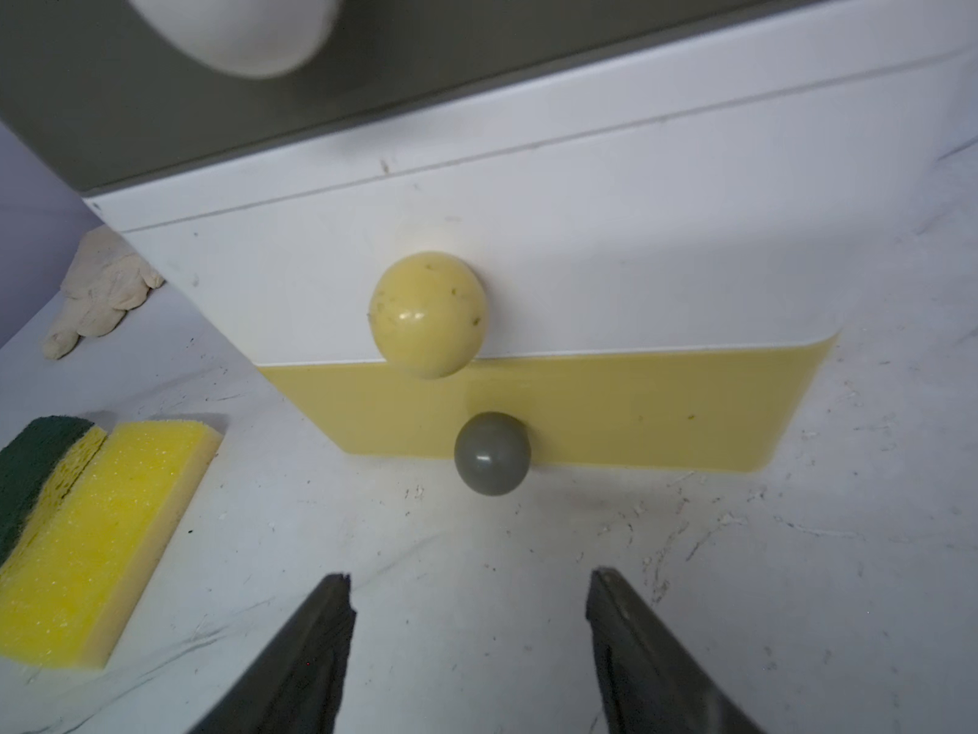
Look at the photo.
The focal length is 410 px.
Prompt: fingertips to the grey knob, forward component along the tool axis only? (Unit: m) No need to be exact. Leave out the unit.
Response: 0.05

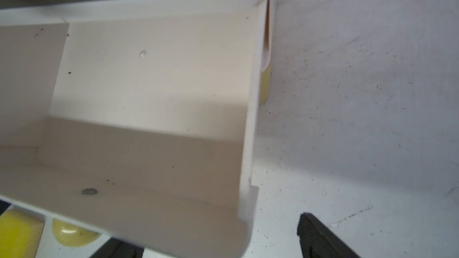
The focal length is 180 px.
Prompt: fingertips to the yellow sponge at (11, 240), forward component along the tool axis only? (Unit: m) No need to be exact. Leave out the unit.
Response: 0.08

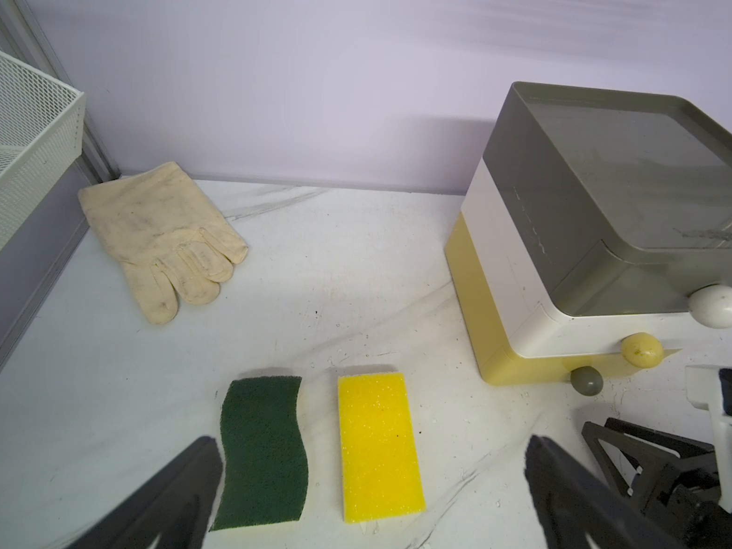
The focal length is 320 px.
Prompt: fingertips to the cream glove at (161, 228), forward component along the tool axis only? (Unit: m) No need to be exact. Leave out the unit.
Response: 0.33

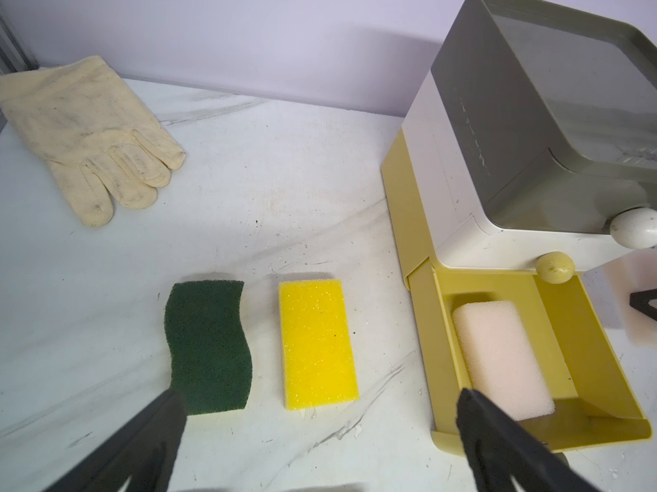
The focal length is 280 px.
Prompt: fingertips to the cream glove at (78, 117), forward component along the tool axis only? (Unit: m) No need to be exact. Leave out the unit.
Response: 0.32

